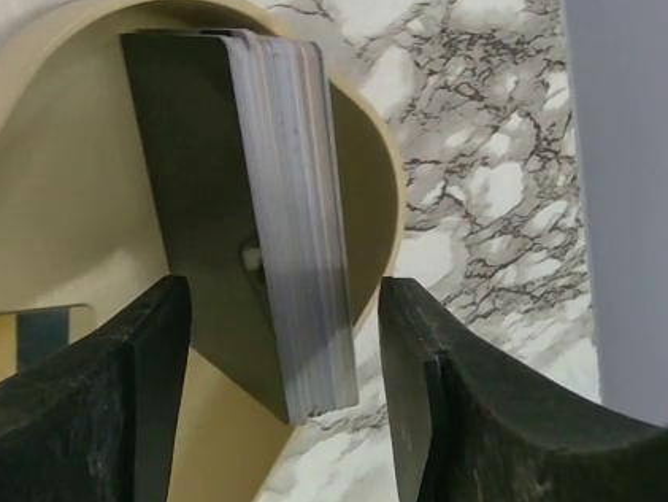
- the spot at (230, 46) distance to camera: 12 cm
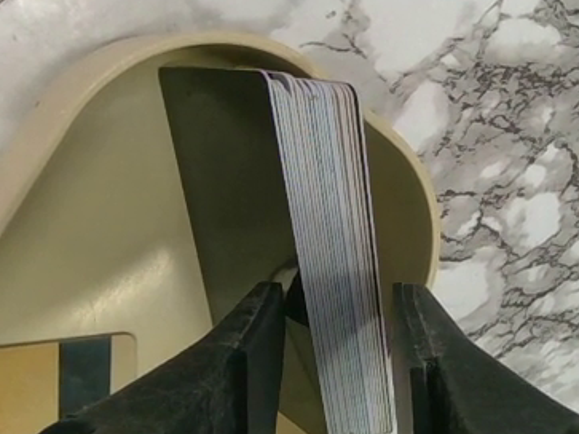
- the spot at (441, 297) distance to camera: 24 cm
